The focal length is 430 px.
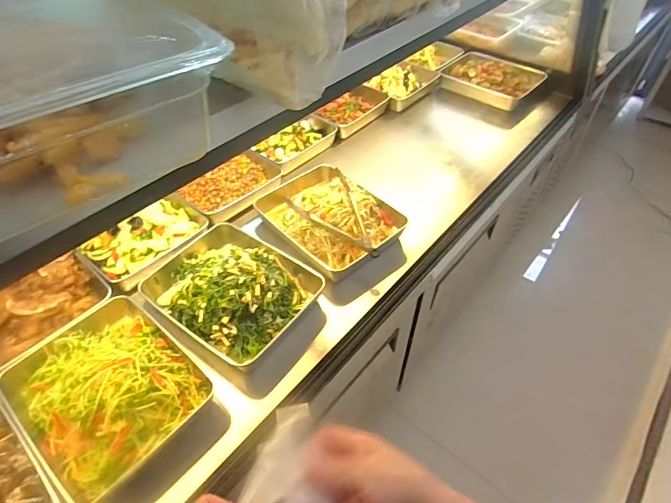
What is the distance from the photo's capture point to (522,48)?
1503mm

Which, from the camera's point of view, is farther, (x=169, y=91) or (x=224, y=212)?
(x=224, y=212)

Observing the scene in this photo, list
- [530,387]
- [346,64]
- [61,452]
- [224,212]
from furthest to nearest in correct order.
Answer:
[530,387]
[224,212]
[61,452]
[346,64]

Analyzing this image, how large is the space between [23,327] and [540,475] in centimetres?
140.9

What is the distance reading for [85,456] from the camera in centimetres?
62.1

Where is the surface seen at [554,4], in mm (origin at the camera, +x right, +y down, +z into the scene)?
(927, -1045, 1817)

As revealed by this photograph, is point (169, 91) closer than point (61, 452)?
Yes

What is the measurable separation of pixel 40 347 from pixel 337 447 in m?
0.62

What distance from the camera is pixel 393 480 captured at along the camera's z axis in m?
0.37

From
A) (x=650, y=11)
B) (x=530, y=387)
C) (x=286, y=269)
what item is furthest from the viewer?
(x=650, y=11)

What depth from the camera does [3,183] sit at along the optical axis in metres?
0.34

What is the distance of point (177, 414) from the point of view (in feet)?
2.19

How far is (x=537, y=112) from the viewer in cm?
144.2

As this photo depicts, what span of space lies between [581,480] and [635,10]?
1345 mm

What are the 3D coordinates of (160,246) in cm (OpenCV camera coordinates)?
(-37.8, -1.1, 91.9)

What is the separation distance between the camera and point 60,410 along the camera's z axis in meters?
0.66

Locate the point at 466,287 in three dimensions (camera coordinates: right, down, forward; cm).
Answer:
(47.5, 13.2, 155.5)

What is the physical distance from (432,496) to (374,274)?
1.980 ft

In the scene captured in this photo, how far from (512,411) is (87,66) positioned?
158.6cm

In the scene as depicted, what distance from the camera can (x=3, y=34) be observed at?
390 mm

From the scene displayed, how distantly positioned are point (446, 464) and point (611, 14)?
140.1 centimetres

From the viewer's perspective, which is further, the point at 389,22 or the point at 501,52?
the point at 501,52

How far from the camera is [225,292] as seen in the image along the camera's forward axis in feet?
2.51
